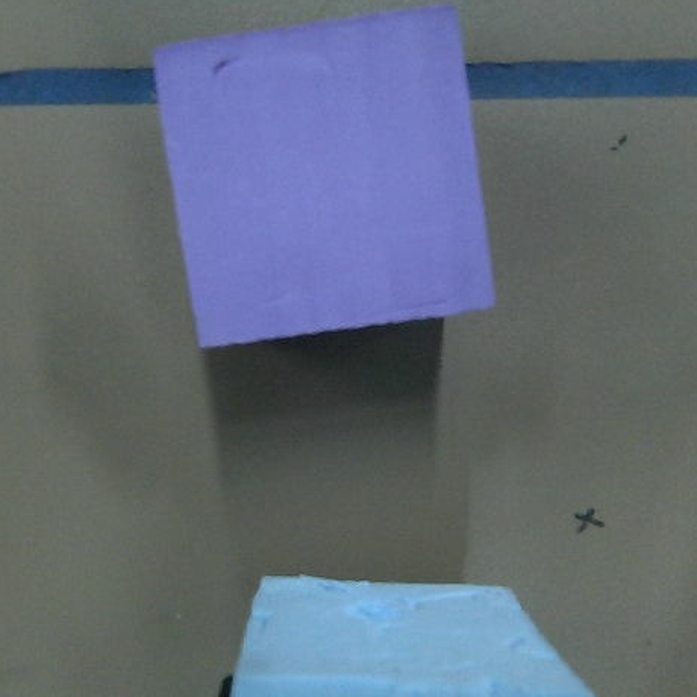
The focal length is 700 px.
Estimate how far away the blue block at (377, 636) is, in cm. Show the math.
Real size ≈ 5.9 cm
Opposite edges: (244, 636), (544, 636)
Apparent size = 544 - 244 = 300 px
Depth = focal length × real size / apparent size = 700 × 5.9 / 300 = 13.8 cm
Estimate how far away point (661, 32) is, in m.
0.191
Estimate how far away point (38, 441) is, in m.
0.202
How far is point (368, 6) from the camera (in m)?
0.192
